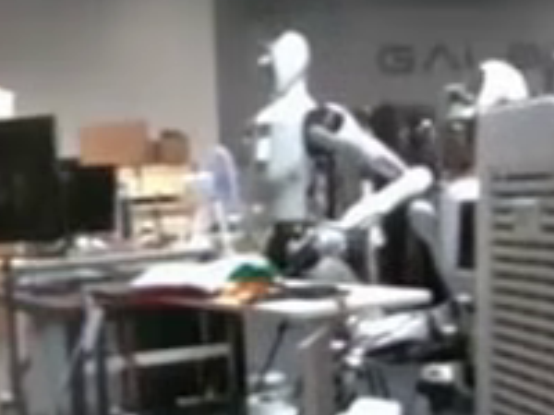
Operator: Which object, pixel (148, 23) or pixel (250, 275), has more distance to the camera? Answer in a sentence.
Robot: The more distant is pixel (148, 23).
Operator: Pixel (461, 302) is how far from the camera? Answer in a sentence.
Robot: I'd estimate 6.1 ft.
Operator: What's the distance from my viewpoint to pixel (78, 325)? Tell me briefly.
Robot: 7.7 ft, roughly.
